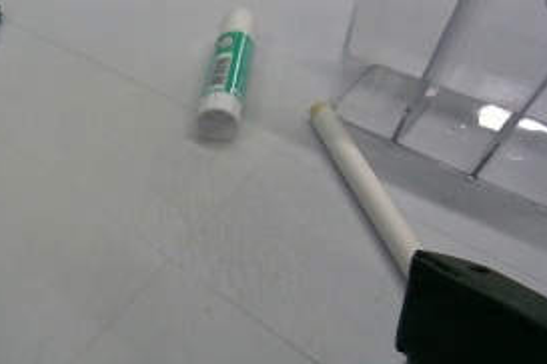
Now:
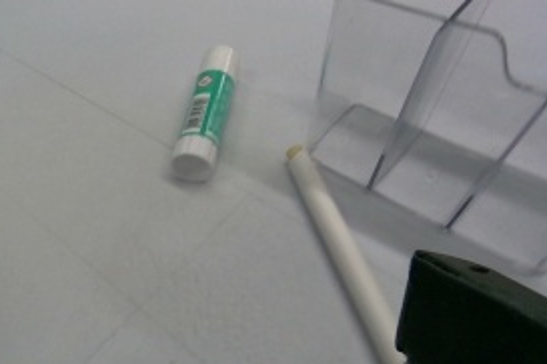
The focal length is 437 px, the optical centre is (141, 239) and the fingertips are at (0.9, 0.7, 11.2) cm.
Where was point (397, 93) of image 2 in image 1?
[418, 54]
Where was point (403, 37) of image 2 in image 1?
out of view
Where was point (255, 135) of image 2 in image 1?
[276, 95]
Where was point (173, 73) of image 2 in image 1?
[189, 39]
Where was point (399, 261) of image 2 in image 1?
[428, 208]
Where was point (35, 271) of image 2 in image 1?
[61, 228]
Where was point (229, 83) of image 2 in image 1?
[249, 44]
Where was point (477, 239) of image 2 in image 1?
[503, 185]
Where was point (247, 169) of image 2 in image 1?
[270, 126]
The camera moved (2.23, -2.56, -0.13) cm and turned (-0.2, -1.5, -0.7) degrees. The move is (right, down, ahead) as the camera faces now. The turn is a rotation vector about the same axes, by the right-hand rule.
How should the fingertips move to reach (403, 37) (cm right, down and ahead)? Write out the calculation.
In image 1: out of view, so can't triangulate
Depth ≈ 17.7 cm
Right of the camera = (x - centre x) · depth / focal length = (403 - 141) · 17.7 / 437 = 10.6 cm
Down from the camera = (y - centre y) · depth / focal length = (37 - 239) · 17.7 / 437 = -8.2 cm
Offset = (right, down, depth) - fingertips = (10.6, -8.2, 17.7) - (0.9, 0.7, 11.2) = (9.7, -8.9, 6.5) cm
Would the fingertips close on that exact spot? no
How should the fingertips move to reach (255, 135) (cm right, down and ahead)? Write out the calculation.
In image 1: (276, 95)
Lens distortion: small
Without the rotation = (276, 95) rotated by (0.2, 1.5, 0.7) degrees = (291, 94)
Shift in y = 94 - 135 = -41 px
Pixels from centre = 94 - 239 = -145 px
Depth = (focal length · move down - pixels from centre · move ahead) / shift = (437 · (-2.56) - (-145) · (-0.13)) / (-41) = (-1118.72 - 18.85) / (-41) = -1137.57 / (-41) = 27.7 cm
Right of the camera = (x - centre x) · depth / focal length = (255 - 141) · 27.7 / 437 = 7.2 cm
Down from the camera = (y - centre y) · depth / focal length = (135 - 239) · 27.7 / 437 = -6.6 cm
Offset = (right, down, depth) - fingertips = (7.2, -6.6, 27.7) - (0.9, 0.7, 11.2) = (6.3, -7.3, 16.5) cm
Would the fingertips close on that exact spot? no
